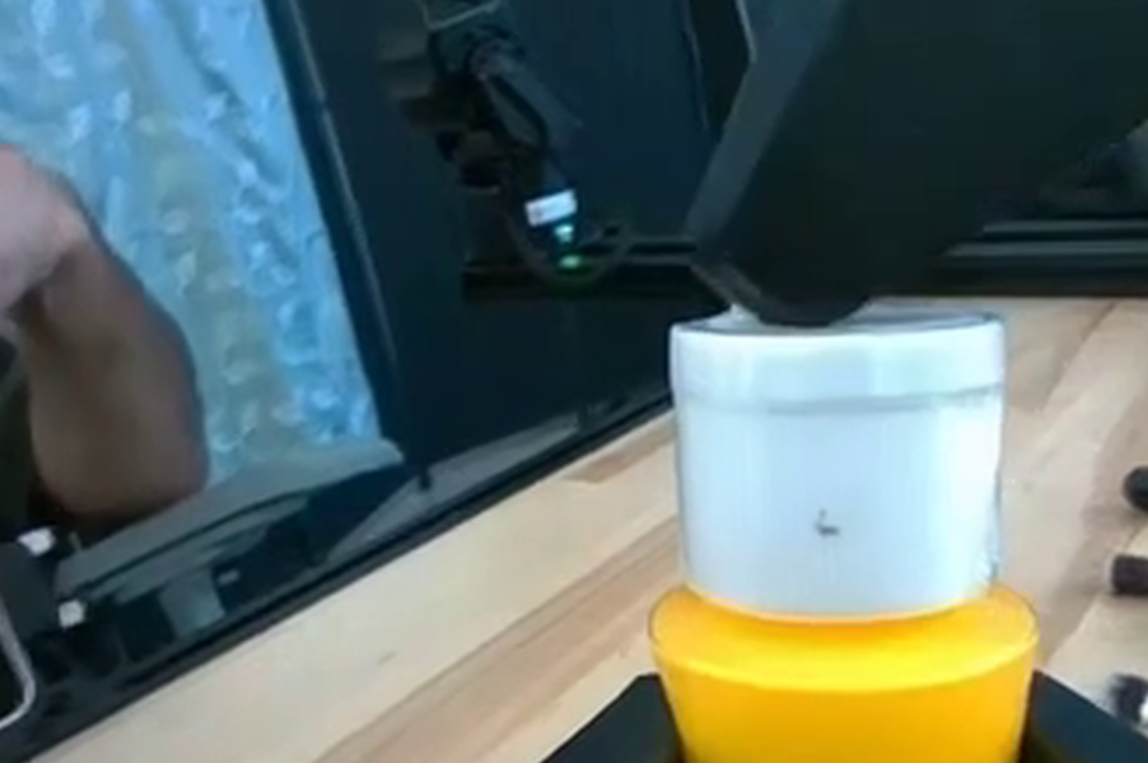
Prompt: If the camera turned away from the white cap at (x=834, y=414) by mistake, from which edge of the view would the white cap at (x=834, y=414) leave, left or right?
[a] right [b] left
Response: a

Prompt: To look directly at the white cap at (x=834, y=414), should a person facing the camera head-on turn right or left?
[a] left [b] right
Response: a

